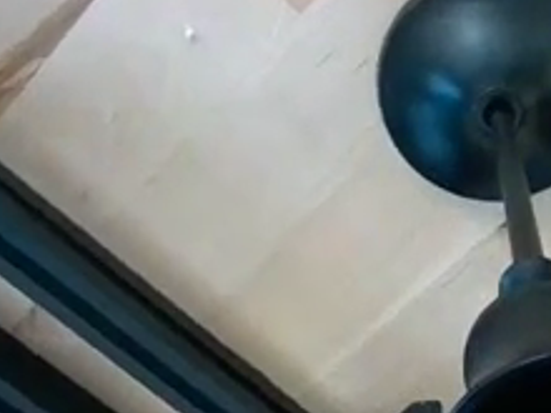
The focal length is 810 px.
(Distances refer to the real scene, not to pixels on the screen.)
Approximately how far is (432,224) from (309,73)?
62 millimetres

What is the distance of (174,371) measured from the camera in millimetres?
297

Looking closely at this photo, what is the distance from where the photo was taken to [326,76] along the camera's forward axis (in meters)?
0.259

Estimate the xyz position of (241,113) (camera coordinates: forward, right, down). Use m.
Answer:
(0.271, -0.009, -0.029)

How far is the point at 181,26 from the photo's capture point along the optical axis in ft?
0.868

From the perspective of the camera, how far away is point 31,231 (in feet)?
0.945

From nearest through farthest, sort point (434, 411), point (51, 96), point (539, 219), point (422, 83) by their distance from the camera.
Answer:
point (434, 411)
point (422, 83)
point (539, 219)
point (51, 96)

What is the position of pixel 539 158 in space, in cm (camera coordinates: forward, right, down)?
(23.6, 7.8, -1.5)

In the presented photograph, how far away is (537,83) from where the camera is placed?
8.93 inches

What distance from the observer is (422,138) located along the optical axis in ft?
0.796

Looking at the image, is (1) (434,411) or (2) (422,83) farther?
(2) (422,83)

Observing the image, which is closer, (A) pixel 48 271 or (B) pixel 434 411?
(B) pixel 434 411

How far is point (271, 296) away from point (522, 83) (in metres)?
0.119

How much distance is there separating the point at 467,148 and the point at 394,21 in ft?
0.140

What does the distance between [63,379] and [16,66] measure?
0.377 feet

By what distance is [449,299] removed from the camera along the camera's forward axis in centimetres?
27.9

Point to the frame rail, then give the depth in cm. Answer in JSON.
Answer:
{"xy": [91, 291], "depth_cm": 29.1}

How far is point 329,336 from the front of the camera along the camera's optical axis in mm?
297
